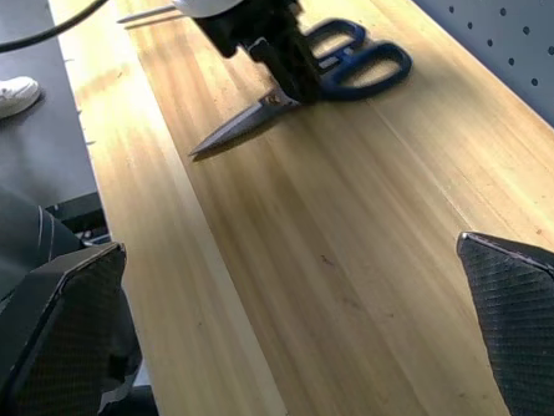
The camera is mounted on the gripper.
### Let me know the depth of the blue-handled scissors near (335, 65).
roughly 366 mm

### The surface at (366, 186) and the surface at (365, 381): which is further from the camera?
the surface at (366, 186)

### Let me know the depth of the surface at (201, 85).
roughly 361 mm

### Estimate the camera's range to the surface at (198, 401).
roughly 217 mm

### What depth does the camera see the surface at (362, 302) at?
roughly 250 mm

